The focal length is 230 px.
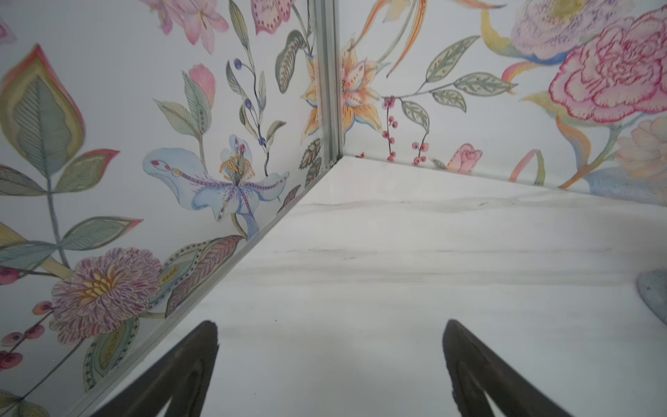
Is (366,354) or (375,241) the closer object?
(366,354)

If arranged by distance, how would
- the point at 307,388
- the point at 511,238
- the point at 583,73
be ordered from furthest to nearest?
1. the point at 583,73
2. the point at 511,238
3. the point at 307,388

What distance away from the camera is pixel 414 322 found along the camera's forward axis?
0.219 metres

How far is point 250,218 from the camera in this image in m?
0.393

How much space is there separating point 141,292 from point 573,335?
426 mm

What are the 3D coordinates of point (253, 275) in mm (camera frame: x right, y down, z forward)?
(-90, 80, 274)

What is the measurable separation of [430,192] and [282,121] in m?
0.277

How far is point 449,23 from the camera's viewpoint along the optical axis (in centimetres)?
37.9

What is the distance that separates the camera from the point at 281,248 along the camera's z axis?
307 millimetres

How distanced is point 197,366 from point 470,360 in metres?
0.094

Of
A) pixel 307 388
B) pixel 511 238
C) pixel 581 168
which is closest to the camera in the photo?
pixel 307 388

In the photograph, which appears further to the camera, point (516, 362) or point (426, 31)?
point (426, 31)

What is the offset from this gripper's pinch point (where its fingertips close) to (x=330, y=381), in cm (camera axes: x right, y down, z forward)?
(0.1, 8.2, 9.2)

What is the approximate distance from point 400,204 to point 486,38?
28.1 cm

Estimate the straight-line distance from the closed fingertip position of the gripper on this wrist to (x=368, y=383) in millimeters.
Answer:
125

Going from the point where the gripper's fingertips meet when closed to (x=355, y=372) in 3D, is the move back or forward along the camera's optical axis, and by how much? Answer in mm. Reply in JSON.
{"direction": "forward", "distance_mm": 96}

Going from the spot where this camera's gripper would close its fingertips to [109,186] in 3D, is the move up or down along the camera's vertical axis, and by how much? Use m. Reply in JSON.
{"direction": "up", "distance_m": 0.065}

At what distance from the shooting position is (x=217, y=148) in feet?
1.029

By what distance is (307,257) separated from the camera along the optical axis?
0.956ft

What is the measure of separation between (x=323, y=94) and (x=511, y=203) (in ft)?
1.265

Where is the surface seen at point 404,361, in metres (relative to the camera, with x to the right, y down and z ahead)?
(0.062, 0.123, 0.194)

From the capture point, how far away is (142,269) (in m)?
0.259

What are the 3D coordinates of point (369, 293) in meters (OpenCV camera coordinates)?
(0.041, 0.089, 0.246)

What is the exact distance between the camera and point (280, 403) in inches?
6.96

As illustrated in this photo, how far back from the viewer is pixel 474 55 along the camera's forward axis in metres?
0.384

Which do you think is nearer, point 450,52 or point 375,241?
point 375,241

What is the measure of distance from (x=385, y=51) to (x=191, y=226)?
0.428 metres
